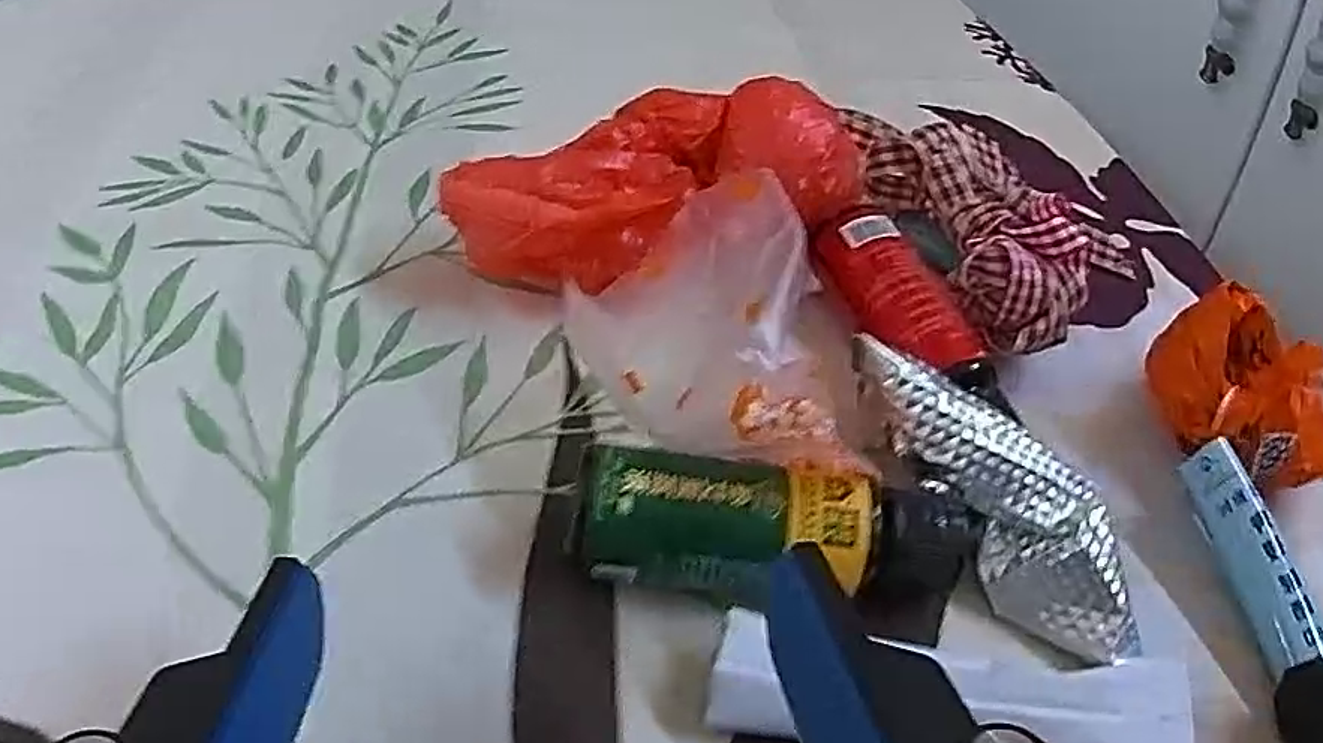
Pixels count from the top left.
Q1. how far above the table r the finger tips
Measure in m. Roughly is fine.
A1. 0.03 m.

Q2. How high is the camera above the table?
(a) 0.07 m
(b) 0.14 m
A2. b

